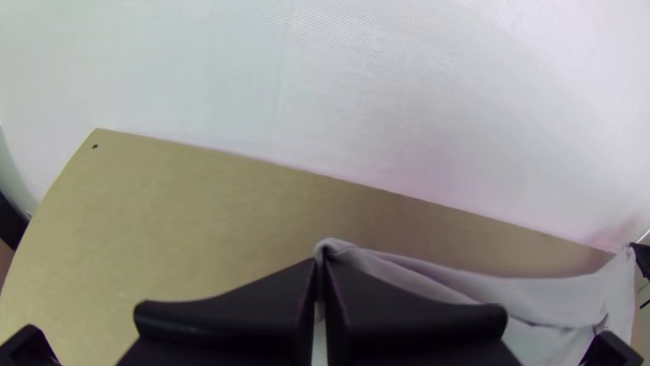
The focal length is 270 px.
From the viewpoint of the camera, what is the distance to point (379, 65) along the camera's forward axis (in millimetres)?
176

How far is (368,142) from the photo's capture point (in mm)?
227

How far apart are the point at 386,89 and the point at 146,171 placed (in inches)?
8.25

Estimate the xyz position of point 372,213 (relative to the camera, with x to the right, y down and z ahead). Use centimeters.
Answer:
(4.0, 2.5, 22.4)

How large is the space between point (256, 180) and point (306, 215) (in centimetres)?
5.2

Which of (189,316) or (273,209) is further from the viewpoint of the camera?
(273,209)

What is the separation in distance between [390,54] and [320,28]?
0.052 m

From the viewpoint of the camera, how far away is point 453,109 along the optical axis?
196 millimetres

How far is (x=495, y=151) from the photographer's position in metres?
0.221

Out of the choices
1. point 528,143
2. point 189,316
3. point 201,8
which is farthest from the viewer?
point 528,143

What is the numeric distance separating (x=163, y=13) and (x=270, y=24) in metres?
0.085

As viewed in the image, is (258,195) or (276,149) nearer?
(258,195)

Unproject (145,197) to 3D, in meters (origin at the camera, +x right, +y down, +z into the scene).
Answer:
(-0.144, 0.010, 0.178)

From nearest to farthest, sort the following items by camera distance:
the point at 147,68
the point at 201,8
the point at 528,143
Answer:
the point at 201,8, the point at 147,68, the point at 528,143

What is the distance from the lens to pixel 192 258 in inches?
6.31

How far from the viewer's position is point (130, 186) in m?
0.181

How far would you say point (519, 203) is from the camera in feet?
0.890

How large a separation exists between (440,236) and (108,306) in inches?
10.74

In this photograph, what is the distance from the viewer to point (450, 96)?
0.188 metres

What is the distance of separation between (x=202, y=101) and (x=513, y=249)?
348mm

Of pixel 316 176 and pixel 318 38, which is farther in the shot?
pixel 316 176

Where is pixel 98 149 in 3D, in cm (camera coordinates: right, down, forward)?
(-22.5, -3.6, 19.3)

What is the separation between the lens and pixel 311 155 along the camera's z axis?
0.240 metres
